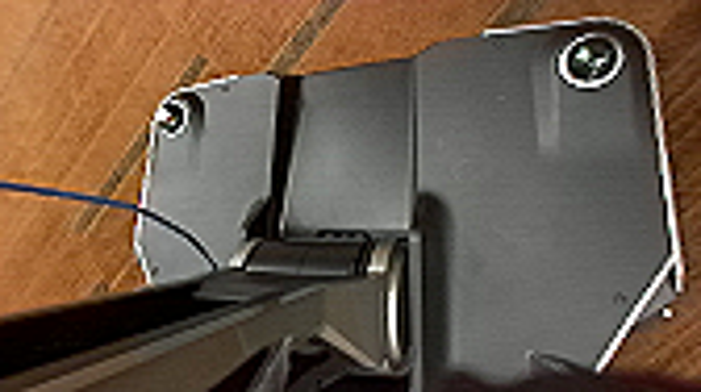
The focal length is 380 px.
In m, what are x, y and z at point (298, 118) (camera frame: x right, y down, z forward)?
(-0.071, -0.108, 0.527)

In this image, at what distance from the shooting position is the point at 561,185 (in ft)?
1.206

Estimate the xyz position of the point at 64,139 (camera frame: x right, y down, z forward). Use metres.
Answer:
(-0.767, -0.153, 1.016)

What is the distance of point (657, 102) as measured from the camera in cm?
34.9

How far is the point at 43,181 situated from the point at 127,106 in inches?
14.58

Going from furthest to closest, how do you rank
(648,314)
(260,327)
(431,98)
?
(431,98) > (648,314) > (260,327)

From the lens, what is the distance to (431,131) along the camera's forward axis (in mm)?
416

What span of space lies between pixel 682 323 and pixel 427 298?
0.460m

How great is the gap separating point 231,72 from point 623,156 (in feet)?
2.489

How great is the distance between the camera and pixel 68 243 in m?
1.022

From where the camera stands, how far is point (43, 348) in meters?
0.174

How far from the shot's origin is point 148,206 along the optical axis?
55.5 cm

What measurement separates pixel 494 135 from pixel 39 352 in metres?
0.392

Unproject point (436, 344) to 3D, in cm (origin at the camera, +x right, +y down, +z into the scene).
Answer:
(8.4, 14.4, 36.8)

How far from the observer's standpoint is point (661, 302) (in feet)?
1.090

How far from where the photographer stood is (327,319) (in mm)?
256

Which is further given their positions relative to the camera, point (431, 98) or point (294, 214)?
point (294, 214)

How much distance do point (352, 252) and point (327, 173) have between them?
0.177m

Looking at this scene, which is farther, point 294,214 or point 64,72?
point 64,72

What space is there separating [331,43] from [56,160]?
834 millimetres

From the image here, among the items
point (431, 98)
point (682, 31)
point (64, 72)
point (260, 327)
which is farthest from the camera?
point (64, 72)

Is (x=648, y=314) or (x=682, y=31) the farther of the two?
(x=682, y=31)

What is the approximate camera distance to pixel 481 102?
40.4 centimetres
